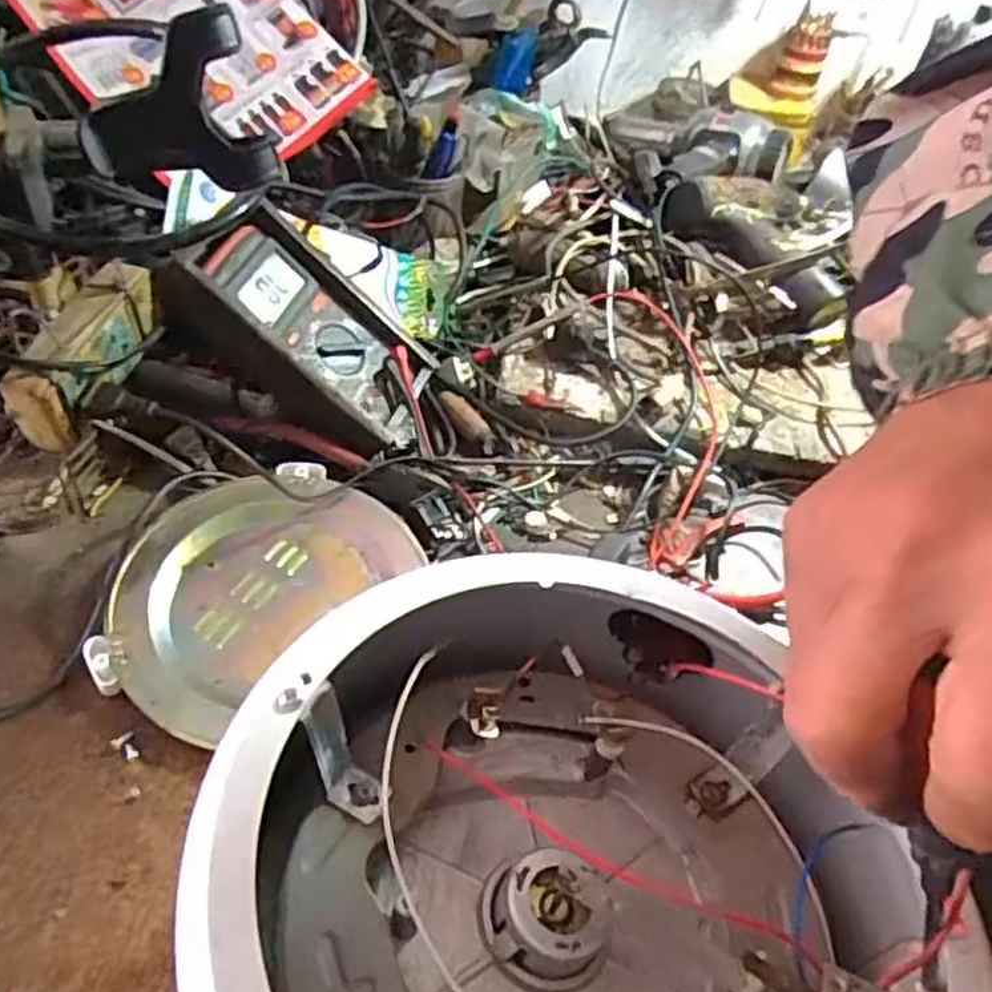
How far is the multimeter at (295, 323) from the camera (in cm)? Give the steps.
Edge pixels: (219, 246), (414, 427)
True span ≈ 20.9 cm
Span in pixels = sqrt((414 - 219)^2 + (427 - 246)^2) = 266 px
Focal length ≈ 820 px
Depth = focal length * true span / span in pixels = 820 * 20.9 / 266 = 64.4 cm
